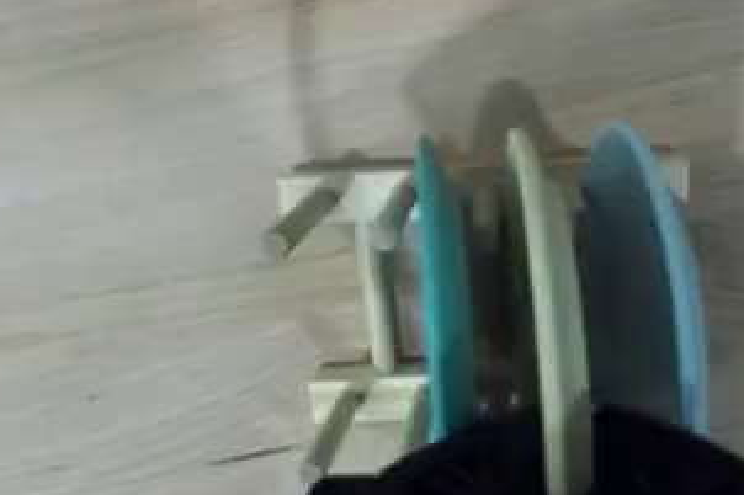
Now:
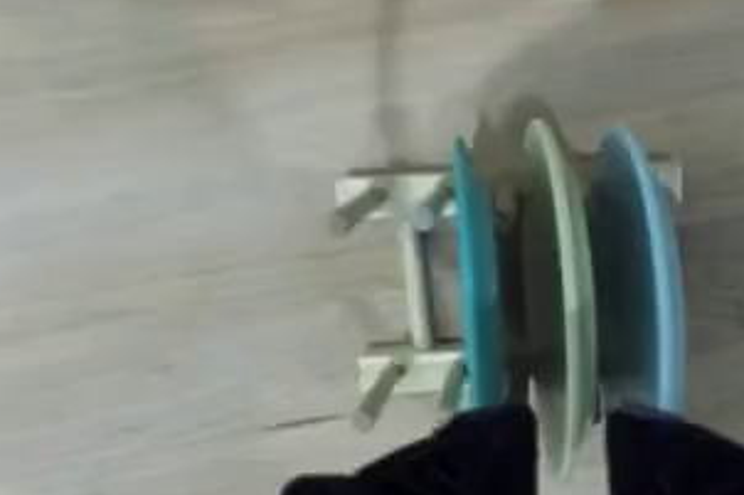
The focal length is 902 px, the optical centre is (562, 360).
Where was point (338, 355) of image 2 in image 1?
[289, 379]
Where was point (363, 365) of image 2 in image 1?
[316, 391]
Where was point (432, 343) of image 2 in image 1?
[394, 365]
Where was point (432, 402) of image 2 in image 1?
[397, 432]
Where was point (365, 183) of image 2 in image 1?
[314, 182]
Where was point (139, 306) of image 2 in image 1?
[53, 330]
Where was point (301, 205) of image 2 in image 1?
[234, 211]
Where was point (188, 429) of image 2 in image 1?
[121, 467]
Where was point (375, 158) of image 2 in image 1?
[323, 150]
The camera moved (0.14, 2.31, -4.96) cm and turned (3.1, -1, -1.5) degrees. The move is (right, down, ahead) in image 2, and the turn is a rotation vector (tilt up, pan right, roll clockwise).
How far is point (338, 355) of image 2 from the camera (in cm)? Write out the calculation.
Match in image 1: (289, 379)
Lens distortion: small
Without the rotation = (289, 379) rotated by (-3.1, 1, 1.5) degrees = (304, 421)
Shift in y = 421 - 355 = 66 px
Pixels from centre = 421 - 360 = 61 px
Depth = (focal length × move down - pixels from centre × move ahead) / shift = (902 × 2.31 - 61 × (-4.96)) / 66 = (2083.62 - (-302.56)) / 66 = 2386.18 / 66 = 36.2 cm
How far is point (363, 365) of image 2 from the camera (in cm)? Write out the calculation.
Match in image 1: (316, 391)
Lens distortion: small
Without the rotation = (316, 391) rotated by (-3.1, 1, 1.5) degrees = (331, 433)
Shift in y = 433 - 365 = 68 px
Pixels from centre = 433 - 360 = 73 px
Depth = (focal length × move down - pixels from centre × move ahead) / shift = (902 × 2.31 - 73 × (-4.96)) / 68 = (2083.62 - (-362.08)) / 68 = 2445.7 / 68 = 36.0 cm
